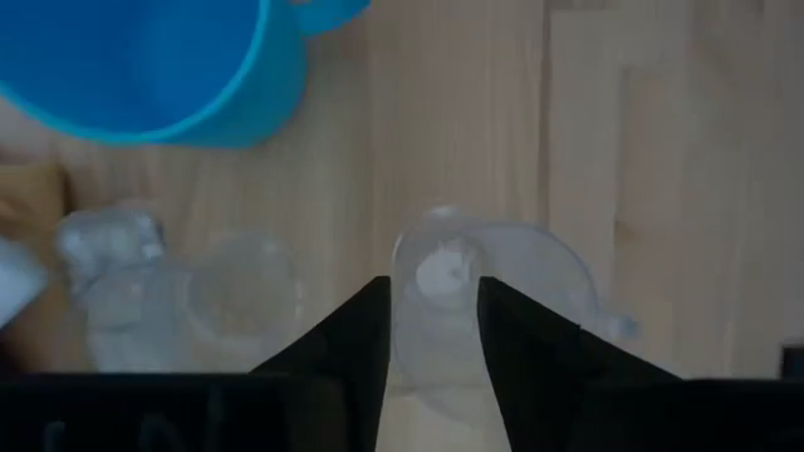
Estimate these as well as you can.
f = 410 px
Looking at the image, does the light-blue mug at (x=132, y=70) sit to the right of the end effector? no
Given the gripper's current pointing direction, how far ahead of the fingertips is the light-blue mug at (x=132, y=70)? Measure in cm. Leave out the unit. 8.9
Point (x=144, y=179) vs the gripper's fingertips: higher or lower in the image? higher
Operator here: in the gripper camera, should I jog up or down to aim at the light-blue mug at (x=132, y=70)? up
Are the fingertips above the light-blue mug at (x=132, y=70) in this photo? no
